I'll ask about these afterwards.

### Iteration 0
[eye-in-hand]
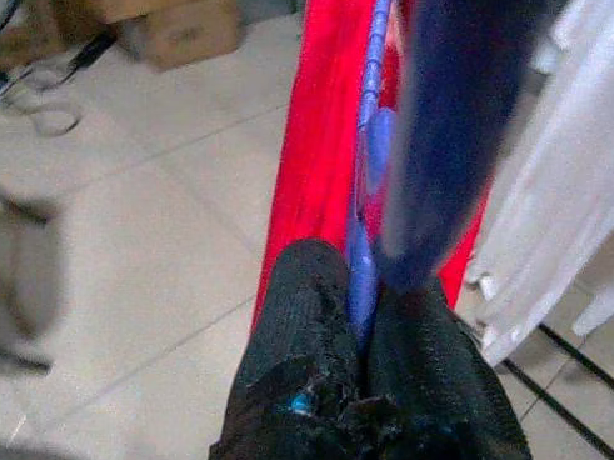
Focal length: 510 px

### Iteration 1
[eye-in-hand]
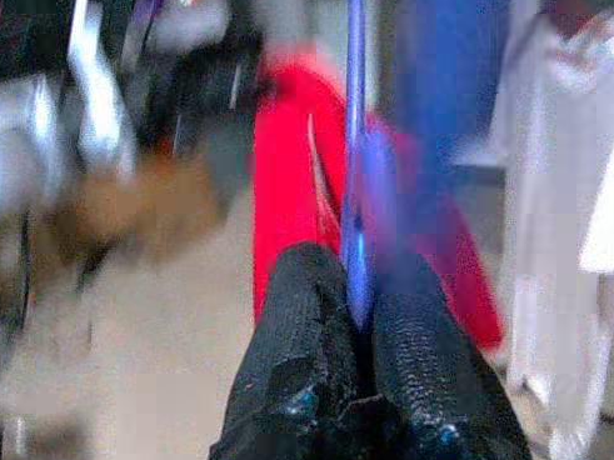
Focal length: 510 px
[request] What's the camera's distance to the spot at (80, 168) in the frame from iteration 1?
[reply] about 0.257 meters
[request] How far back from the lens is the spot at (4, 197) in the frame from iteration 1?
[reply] about 0.256 meters
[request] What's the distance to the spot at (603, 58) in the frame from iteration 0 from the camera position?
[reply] about 0.695 meters
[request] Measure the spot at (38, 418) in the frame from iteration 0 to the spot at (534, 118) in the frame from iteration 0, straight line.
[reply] about 0.996 meters
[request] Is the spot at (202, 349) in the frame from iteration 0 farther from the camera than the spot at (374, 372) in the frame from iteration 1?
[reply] yes
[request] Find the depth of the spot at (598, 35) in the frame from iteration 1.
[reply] about 0.602 meters
